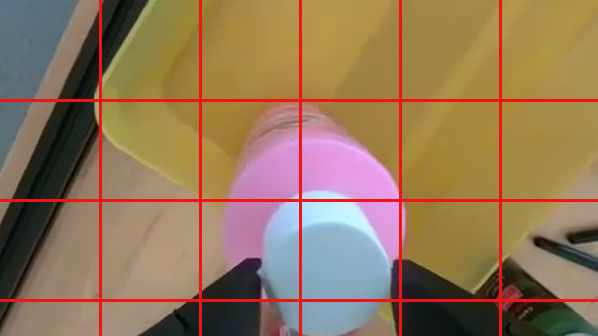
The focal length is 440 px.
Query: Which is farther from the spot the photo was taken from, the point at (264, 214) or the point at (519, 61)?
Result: the point at (519, 61)
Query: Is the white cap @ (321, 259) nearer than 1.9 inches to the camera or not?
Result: no
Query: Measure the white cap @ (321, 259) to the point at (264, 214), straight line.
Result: 1.0 inches
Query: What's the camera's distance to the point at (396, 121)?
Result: 9.9 inches
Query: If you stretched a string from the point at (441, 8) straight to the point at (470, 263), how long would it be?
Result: 5.3 inches
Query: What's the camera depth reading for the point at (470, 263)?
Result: 9.2 inches
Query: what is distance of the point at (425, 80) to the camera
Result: 9.7 inches
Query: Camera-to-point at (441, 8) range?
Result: 9.4 inches
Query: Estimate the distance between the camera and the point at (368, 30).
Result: 9.4 inches
